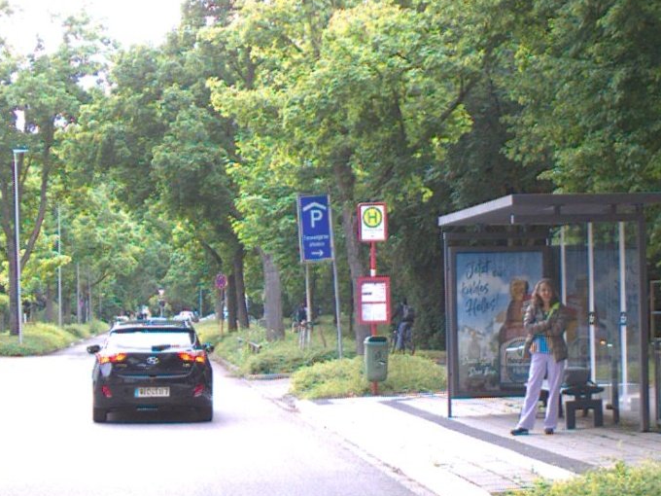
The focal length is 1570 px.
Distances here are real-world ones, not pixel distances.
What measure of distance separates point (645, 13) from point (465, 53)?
9.89ft

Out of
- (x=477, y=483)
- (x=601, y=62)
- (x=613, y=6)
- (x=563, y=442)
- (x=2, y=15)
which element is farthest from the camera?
(x=2, y=15)

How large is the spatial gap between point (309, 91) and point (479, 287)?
27.6 ft

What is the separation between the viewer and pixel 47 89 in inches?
2662

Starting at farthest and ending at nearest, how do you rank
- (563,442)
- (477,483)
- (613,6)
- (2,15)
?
(2,15) > (613,6) > (563,442) > (477,483)

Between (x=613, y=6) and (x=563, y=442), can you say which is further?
(x=613, y=6)

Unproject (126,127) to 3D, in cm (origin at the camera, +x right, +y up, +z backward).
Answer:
(-661, 371, -5112)

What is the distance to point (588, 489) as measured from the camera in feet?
35.6

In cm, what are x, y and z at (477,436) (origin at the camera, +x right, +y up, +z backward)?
(159, -193, -1684)

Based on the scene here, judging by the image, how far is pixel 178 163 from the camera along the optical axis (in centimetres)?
4775

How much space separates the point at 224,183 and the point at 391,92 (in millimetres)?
21407

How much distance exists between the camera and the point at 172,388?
2233 cm

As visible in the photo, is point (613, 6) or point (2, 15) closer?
point (613, 6)

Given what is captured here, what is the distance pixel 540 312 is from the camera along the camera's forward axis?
56.5 ft

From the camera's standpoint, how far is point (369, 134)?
28.1 meters

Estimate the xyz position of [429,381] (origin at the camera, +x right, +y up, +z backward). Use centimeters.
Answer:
(168, -218, -2677)

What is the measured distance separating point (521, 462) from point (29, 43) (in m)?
56.8

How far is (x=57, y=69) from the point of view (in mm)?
68488

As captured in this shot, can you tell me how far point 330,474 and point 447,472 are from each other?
1.68 m

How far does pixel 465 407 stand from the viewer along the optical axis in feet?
70.2

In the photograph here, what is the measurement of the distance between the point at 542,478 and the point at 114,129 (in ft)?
134

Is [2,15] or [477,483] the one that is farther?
[2,15]

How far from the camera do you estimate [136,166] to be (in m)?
53.0
